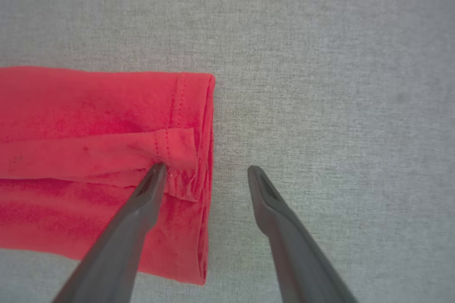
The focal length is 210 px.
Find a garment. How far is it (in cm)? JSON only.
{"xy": [51, 136], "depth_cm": 11.6}
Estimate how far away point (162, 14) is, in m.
0.120
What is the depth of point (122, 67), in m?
0.123
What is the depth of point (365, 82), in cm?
11.5
